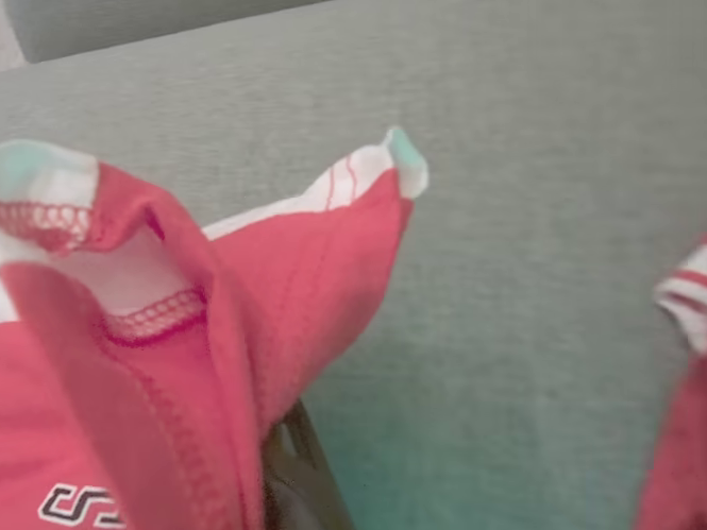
Which is the more distant of the spot at pixel (489, 222) and the spot at pixel (471, 441)? The spot at pixel (489, 222).
Which object lies further away from the lens, the spot at pixel (428, 529) or the spot at pixel (456, 49)? The spot at pixel (456, 49).
Please tell me the depth of the spot at pixel (293, 87) as seen from the camera. 233 mm.
depth of the spot at pixel (545, 371) 157 mm.
distance camera the spot at pixel (517, 434) 149 mm.
Please compute the straight-line distance between the spot at pixel (545, 371) and the spot at pixel (517, 434). 20 mm.
